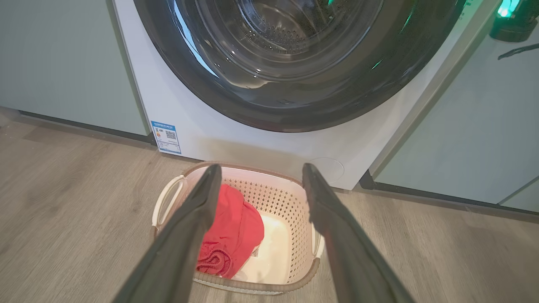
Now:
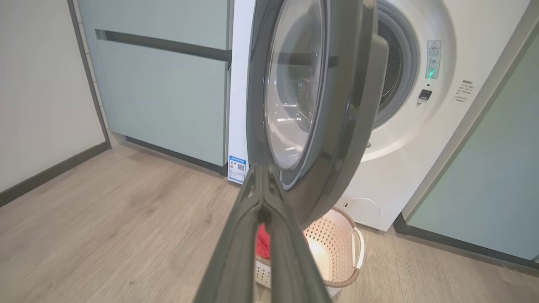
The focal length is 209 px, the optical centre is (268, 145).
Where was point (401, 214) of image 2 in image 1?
[367, 171]
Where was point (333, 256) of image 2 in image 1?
[292, 231]
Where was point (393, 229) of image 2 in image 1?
[359, 186]
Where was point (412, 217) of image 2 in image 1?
[380, 172]
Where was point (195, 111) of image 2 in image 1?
[82, 63]
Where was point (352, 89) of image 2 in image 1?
moved
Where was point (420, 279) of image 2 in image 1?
[387, 238]
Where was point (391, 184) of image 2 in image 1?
[358, 140]
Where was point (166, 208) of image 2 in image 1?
[76, 202]
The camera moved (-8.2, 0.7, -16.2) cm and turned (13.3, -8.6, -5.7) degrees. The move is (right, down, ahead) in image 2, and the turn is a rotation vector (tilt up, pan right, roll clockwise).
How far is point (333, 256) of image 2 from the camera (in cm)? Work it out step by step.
In image 1: (292, 231)
Lens distortion: small
Corrected for the turn = (292, 231) rotated by (-13.3, 8.6, 5.7) degrees = (318, 303)
Parallax in y = 303 - 256 = 47 px
Pixels from centre = 303 - 145 = 158 px
Depth = (focal length * move down - pixels from centre * move ahead) / parallax = (209 * 0.7 - 158 * (-16.2)) / 47 = (146.3 - (-2559.6)) / 47 = 2705.9 / 47 = 57.6 cm
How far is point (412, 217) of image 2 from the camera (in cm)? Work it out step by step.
In image 1: (380, 172)
Lens distortion: small
Corrected for the turn = (380, 172) rotated by (-13.3, 8.6, 5.7) degrees = (428, 245)
Parallax in y = 245 - 217 = 28 px
Pixels from centre = 245 - 145 = 100 px
Depth = (focal length * move down - pixels from centre * move ahead) / parallax = (209 * 0.7 - 100 * (-16.2)) / 28 = (146.3 - (-1620)) / 28 = 1766.3 / 28 = 63.1 cm
